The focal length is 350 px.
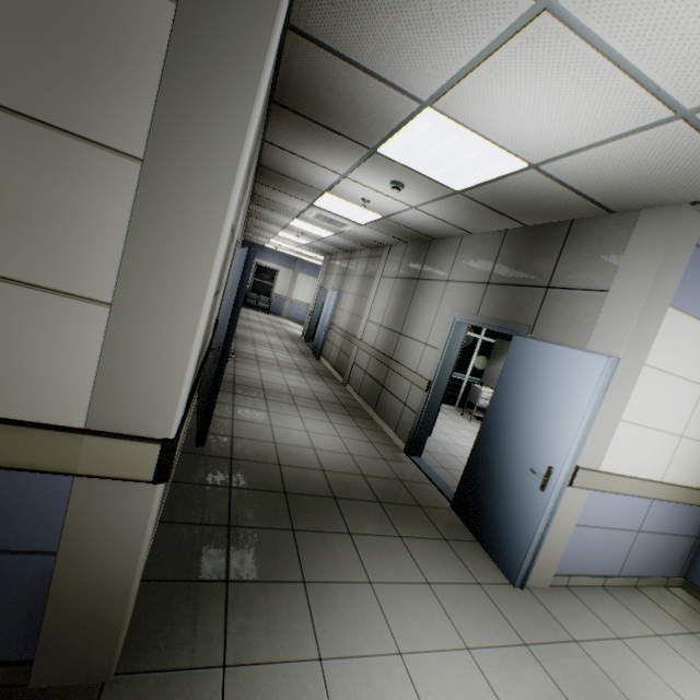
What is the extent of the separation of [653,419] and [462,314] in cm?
227

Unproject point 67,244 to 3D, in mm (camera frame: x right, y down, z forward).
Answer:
(-939, -350, 1162)

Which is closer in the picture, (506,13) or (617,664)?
(506,13)

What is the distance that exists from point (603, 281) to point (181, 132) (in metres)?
3.34

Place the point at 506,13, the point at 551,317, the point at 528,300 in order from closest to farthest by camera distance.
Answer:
the point at 506,13 → the point at 551,317 → the point at 528,300

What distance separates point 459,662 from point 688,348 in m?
3.07

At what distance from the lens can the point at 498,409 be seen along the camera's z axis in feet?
11.8

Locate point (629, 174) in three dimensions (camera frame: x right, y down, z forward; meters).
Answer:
(1.96, -1.23, 2.45)

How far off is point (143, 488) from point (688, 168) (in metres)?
3.49

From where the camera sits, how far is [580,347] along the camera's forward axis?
10.1 feet

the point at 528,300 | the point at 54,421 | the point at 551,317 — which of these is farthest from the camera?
the point at 528,300

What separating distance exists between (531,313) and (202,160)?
346cm

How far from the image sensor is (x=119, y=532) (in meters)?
1.39

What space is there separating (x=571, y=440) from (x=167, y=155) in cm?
315

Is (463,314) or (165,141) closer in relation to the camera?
(165,141)

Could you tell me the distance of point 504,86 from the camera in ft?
6.56

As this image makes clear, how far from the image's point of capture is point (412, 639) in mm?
2172

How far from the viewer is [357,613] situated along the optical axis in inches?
88.0

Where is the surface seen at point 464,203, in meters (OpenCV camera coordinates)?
(1.28, -1.64, 3.93)

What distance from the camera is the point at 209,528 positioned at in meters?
2.55

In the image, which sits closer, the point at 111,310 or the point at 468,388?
the point at 111,310

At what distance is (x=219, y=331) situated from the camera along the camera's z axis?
4.02 metres

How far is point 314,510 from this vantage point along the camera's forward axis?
3.15m
